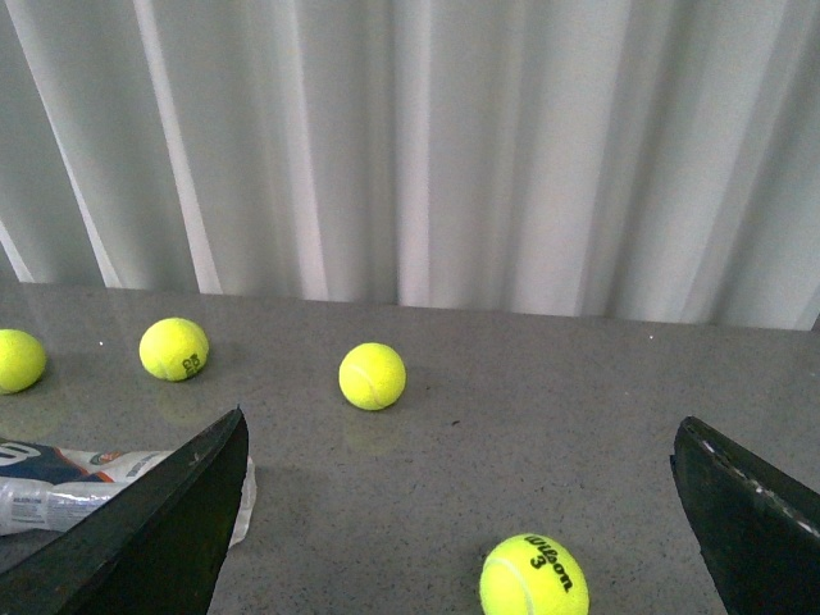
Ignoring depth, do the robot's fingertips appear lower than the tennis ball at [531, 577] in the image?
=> no
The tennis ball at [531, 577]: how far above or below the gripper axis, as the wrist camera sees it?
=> down by 22.1 cm
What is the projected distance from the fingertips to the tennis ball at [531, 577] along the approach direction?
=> around 11.0 cm
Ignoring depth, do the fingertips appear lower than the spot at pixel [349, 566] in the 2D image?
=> no
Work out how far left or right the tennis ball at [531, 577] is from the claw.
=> right by 6.4 cm
